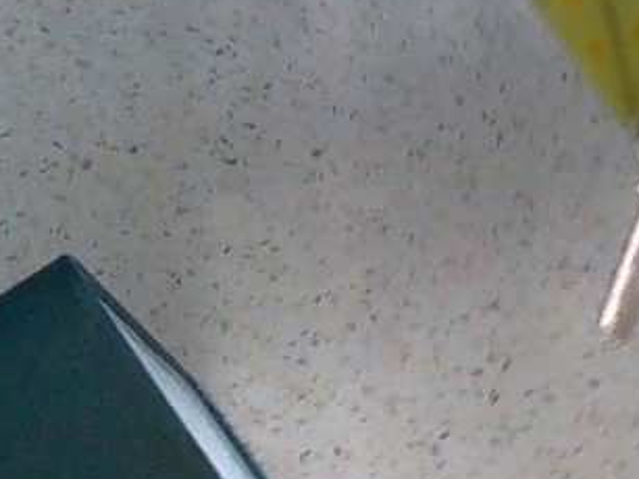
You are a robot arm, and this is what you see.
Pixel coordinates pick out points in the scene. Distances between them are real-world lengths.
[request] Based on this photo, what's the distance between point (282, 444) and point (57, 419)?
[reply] Roughly 12.8cm.
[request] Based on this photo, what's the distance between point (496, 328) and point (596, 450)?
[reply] Roughly 5.3cm.
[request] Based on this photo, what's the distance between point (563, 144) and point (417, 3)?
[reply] Roughly 8.4cm.
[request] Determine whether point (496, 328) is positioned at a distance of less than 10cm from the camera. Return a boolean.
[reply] false
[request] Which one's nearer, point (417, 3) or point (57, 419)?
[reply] Point (57, 419) is closer.
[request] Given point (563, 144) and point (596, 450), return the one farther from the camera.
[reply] Point (563, 144) is more distant.
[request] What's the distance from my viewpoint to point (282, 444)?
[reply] I'd say 26.9cm.
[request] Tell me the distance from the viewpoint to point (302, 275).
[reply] About 29.0cm from the camera.
